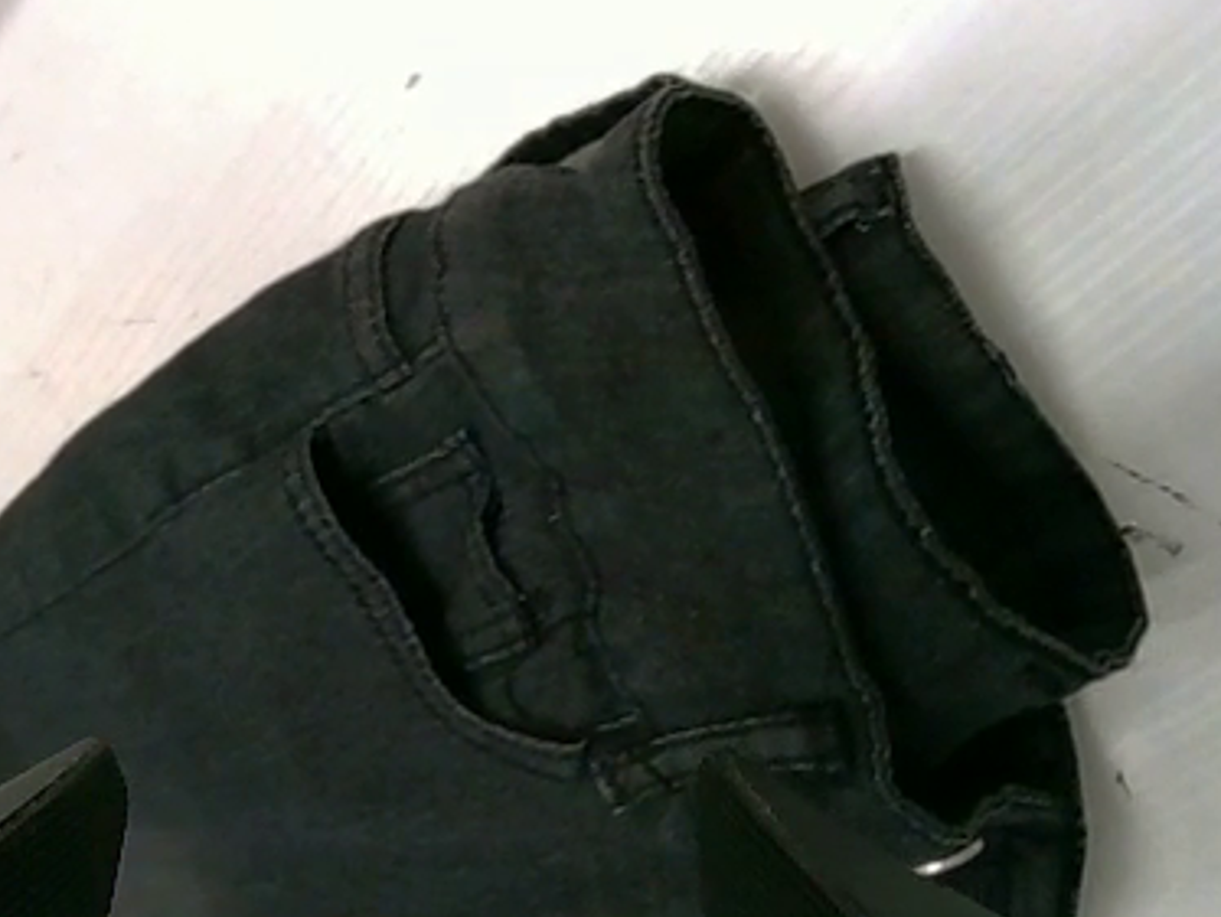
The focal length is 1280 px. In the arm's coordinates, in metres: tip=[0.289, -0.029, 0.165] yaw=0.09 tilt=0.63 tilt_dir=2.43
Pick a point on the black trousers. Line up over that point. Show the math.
Black trousers: at (634, 468)
Going straight down, the gripper lands at: (677, 498)
Gap right in the image ≈ -0.009 m
Gap up in the image ≈ 0.004 m
Image right, in the arm's axes = (cos(yaw), sin(yaw)) = (cos(0.09), sin(0.09)) = (0.996, 0.090)
Image up, in the arm's axes = (-sin(yaw), cos(yaw)) = (-0.090, 0.996)
Move = gap right × image right + gap up × image up = -0.009 × (0.996, 0.090) + 0.004 × (-0.090, 0.996) = (-0.009, 0.003) m
New position = tip + move = (0.289, -0.029) + (-0.009, 0.003) = (0.280, -0.026) m
Length of the move = √((-0.009)² + 0.003²) = 0.009 m
Lined up to begin with (within 0.02 m)? 0.009 < 0.02, so yes
